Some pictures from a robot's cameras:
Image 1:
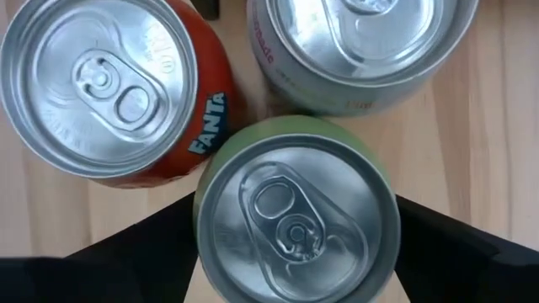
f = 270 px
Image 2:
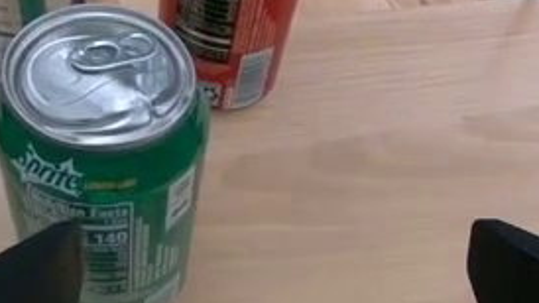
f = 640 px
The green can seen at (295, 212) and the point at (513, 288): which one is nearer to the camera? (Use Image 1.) The point at (513, 288)
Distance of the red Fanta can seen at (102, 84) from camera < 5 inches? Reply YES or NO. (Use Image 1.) YES
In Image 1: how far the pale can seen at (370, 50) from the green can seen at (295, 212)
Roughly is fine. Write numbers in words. Two inches
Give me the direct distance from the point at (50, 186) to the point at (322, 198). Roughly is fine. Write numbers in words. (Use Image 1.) Eight inches
